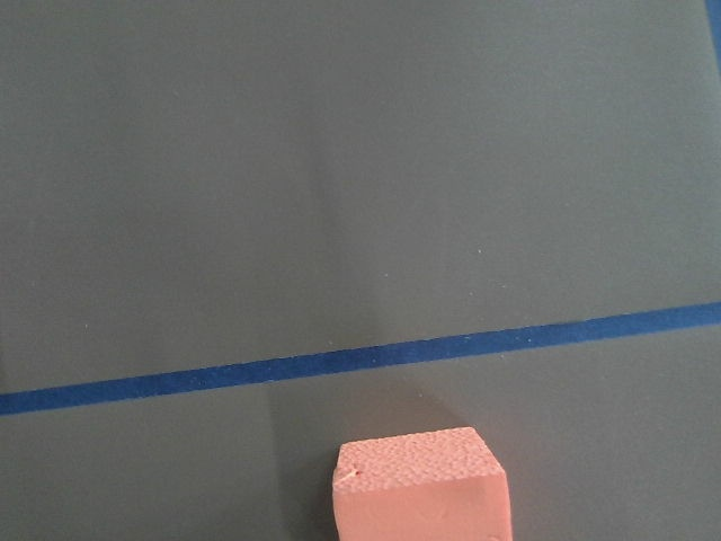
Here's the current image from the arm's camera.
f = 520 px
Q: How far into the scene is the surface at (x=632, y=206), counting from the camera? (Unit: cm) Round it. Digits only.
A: 23
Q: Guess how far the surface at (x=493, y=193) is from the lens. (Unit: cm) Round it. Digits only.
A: 24
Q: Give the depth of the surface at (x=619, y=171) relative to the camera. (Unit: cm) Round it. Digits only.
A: 24
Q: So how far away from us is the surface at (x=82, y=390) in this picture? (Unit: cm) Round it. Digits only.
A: 24
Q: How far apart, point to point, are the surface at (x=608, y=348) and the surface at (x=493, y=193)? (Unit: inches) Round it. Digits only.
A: 3
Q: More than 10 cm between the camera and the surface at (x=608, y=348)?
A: yes
